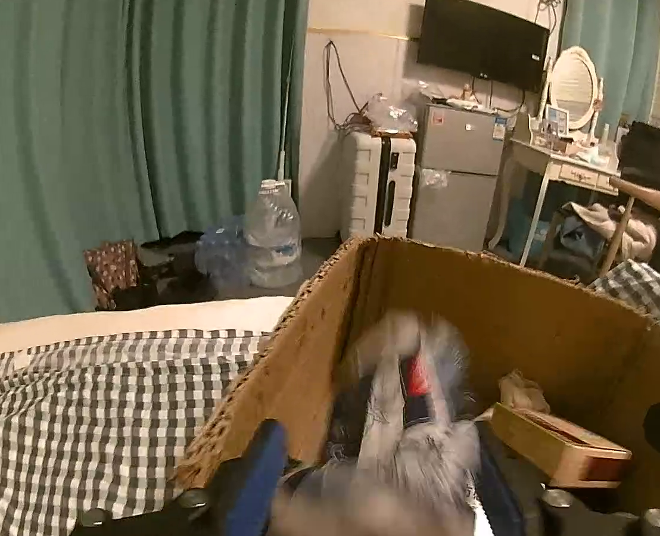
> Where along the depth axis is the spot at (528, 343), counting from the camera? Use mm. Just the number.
271
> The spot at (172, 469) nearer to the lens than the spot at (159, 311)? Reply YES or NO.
YES.
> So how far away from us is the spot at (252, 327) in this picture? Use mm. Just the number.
402
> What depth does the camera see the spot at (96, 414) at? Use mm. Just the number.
297
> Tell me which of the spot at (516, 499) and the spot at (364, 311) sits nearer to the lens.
spot at (516, 499)
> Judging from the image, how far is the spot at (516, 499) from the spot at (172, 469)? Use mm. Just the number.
291
